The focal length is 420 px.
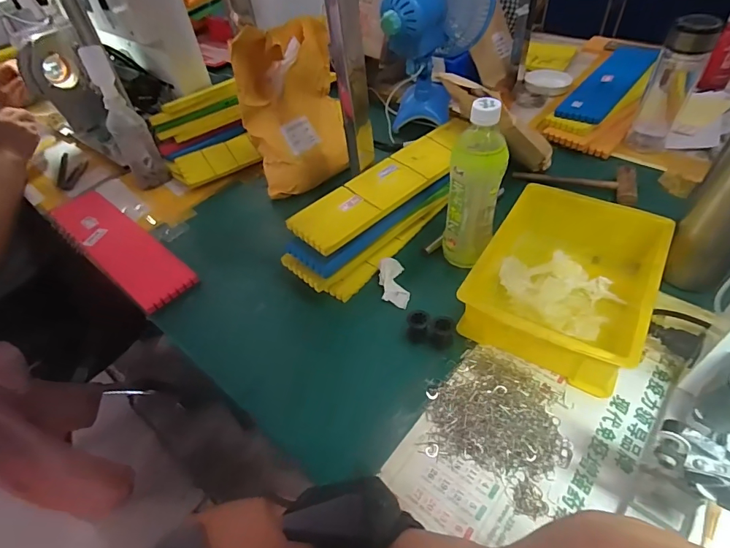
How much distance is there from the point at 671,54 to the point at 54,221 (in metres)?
1.027

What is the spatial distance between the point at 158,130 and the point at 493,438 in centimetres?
76.4

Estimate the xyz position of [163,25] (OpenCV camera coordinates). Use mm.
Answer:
(-364, -448, 755)

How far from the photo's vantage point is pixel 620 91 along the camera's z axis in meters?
0.771

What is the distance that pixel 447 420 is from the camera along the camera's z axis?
42.9cm

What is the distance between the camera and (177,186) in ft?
2.552

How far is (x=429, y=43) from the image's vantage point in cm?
70.2

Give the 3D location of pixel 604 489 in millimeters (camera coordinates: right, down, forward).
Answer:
(219, 196, 381)

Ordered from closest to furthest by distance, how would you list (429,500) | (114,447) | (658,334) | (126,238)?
(429,500), (658,334), (126,238), (114,447)

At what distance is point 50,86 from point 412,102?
70.7cm

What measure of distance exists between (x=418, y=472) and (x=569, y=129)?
636 millimetres

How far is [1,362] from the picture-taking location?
2.416 ft

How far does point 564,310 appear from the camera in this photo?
18.76 inches

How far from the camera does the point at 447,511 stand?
0.377 meters

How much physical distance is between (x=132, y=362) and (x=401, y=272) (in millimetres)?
1146

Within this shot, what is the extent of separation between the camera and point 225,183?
29.84 inches

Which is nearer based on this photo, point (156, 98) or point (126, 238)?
point (126, 238)

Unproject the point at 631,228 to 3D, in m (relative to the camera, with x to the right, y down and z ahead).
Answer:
(0.333, -0.057, 0.522)

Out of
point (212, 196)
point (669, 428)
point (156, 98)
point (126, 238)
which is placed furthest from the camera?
point (156, 98)

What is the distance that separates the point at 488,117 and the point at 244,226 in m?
0.422

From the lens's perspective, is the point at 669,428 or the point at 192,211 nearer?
the point at 669,428

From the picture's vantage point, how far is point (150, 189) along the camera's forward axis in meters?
0.760

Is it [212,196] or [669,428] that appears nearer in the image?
[669,428]
